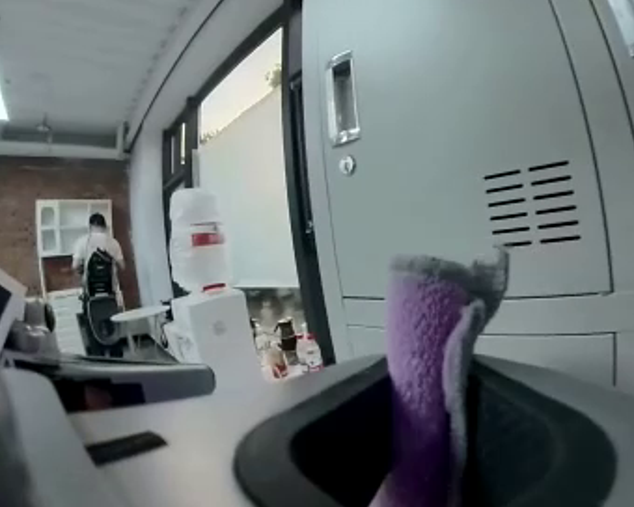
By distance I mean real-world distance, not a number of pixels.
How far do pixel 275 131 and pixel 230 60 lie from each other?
104.4 cm

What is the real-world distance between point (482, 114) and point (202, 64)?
2806mm

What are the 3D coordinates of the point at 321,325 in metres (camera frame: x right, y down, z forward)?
(0.016, 0.379, 1.542)

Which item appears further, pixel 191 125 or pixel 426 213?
pixel 191 125

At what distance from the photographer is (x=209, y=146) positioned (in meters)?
2.538

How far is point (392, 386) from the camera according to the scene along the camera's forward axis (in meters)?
0.090

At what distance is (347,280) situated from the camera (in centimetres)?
31.5

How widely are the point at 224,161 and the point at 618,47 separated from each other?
248.0cm

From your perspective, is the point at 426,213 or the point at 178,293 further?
the point at 178,293

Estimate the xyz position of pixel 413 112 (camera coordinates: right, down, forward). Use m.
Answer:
(0.080, -0.128, 0.226)

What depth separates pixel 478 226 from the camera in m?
0.196

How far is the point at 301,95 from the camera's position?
4.758 ft

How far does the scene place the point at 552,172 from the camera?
145 millimetres

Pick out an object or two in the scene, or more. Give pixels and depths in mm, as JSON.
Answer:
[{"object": "purple cloth", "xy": [422, 381], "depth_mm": 82}]

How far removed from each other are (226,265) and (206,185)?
148.9 centimetres

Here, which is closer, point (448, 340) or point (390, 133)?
point (448, 340)

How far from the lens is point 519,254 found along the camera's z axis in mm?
174

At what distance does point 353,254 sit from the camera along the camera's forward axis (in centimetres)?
30.4
